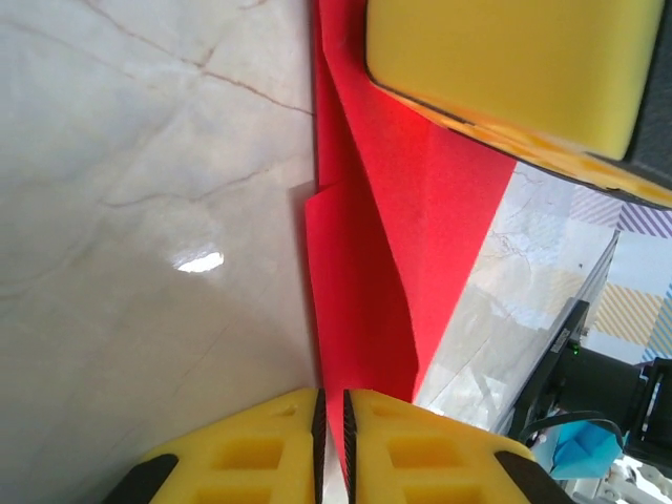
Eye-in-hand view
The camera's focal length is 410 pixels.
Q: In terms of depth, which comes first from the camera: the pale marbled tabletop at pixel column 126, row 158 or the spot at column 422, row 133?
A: The pale marbled tabletop at pixel column 126, row 158.
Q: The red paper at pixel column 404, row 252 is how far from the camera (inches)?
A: About 3.9 inches.
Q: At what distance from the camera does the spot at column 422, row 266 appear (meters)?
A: About 0.109 meters.
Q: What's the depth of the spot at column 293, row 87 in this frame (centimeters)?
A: About 6.7 centimeters.
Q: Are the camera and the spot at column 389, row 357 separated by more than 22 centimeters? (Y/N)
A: N.
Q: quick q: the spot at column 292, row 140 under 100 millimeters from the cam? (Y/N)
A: Y.
